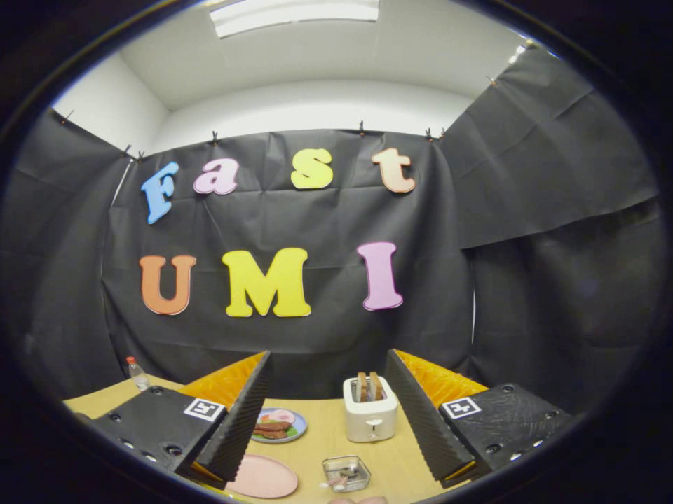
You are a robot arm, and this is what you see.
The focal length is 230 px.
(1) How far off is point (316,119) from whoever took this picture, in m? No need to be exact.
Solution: 1.09 meters or so.
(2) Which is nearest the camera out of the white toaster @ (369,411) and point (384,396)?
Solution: Pretty sure it's the white toaster @ (369,411).
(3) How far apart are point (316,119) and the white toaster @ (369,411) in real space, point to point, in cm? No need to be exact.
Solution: They're about 148 centimeters apart.
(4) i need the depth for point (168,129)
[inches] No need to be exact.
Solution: About 44 inches from the camera.
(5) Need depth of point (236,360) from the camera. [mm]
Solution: Estimated at 740 millimeters.
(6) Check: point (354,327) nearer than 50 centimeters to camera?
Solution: no
